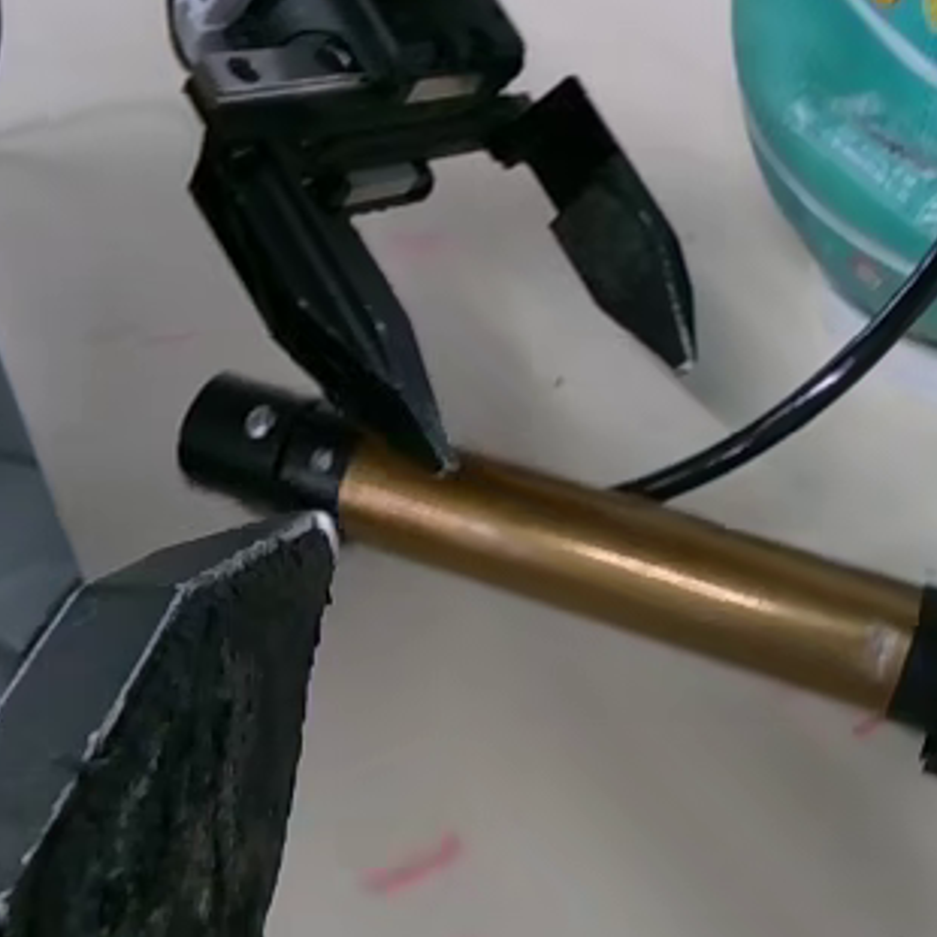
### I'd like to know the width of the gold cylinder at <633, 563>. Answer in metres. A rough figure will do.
Close to 0.03 m.

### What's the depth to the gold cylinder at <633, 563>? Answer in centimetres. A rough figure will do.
Somewhere near 25 cm.

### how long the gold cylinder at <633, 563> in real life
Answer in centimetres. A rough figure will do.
Looks like 13 cm.

